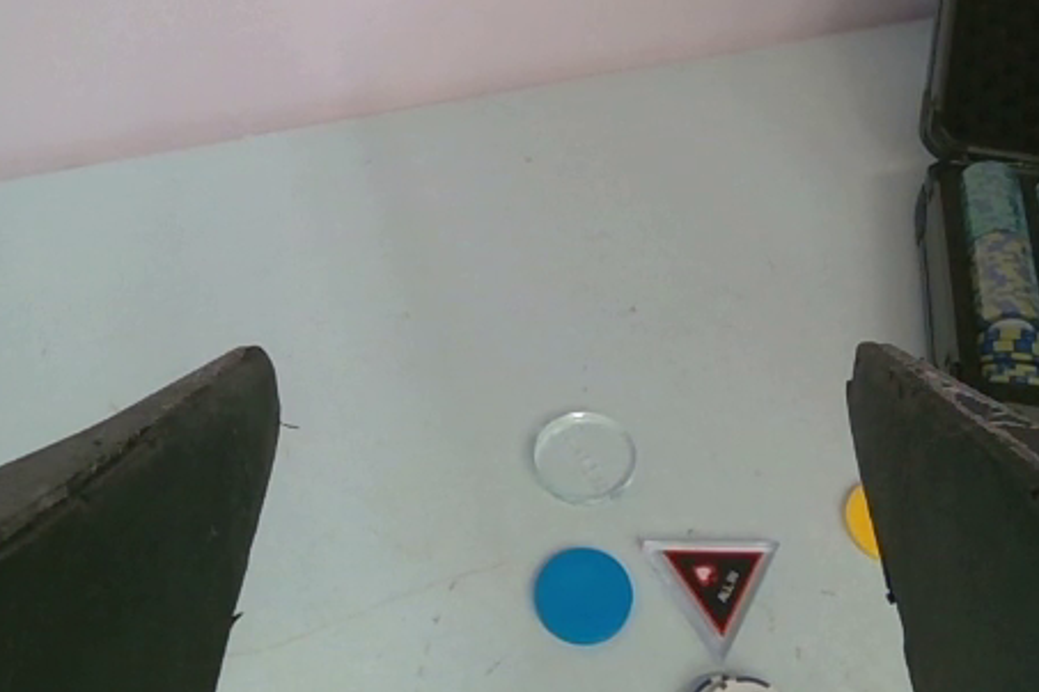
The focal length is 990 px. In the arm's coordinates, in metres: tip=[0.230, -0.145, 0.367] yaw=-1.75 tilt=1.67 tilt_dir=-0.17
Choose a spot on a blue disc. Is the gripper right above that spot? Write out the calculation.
Blue disc: at (583, 590)
Where the gripper would land: below the image
Gap right in the image ~ 0.017 m
Gap up in the image ~ 0.139 m
Image right, in the arm's axes = (cos(yaw), sin(yaw)) = (cos(-1.75), sin(-1.75)) = (-0.178, -0.984)
Image up, in the arm's axes = (-sin(yaw), cos(yaw)) = (0.984, -0.178)
Move = gap right * image right + gap up * image up = 0.017 * (-0.178, -0.984) + 0.139 * (0.984, -0.178) = (0.134, -0.041) m
Goal = tip + move = (0.230, -0.145) + (0.134, -0.041) = (0.364, -0.186) m
Length of the move = sqrt(0.134**2 + (-0.041)**2) = 0.140 m
Lined up (within 0.02 m)? 0.140 >= 0.02, so no
